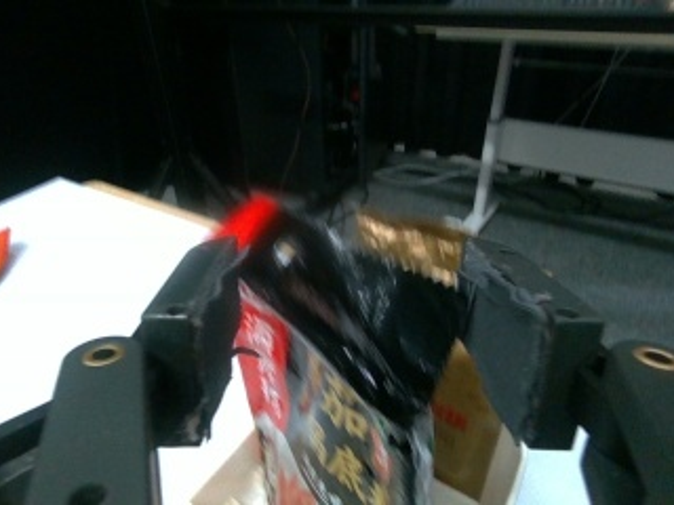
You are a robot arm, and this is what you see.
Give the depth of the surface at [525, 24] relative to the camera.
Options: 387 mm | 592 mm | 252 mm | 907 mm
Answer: 907 mm
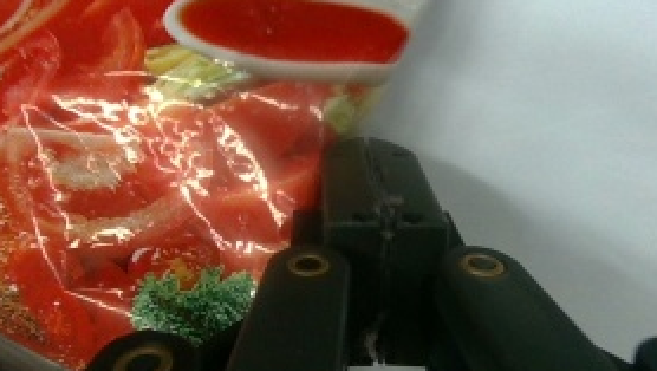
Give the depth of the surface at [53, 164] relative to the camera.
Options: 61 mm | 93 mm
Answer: 93 mm
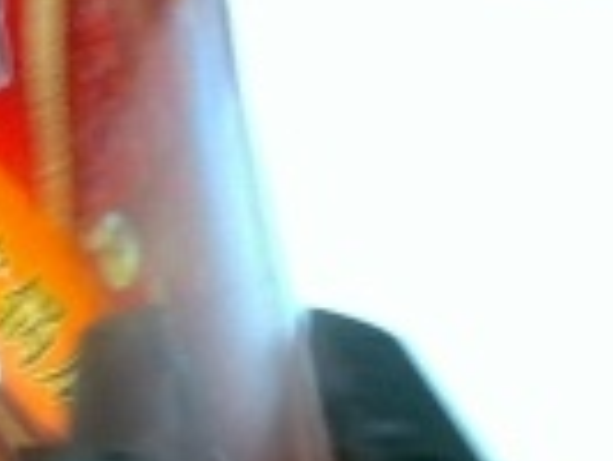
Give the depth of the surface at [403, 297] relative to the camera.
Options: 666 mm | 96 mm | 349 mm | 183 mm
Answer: 349 mm
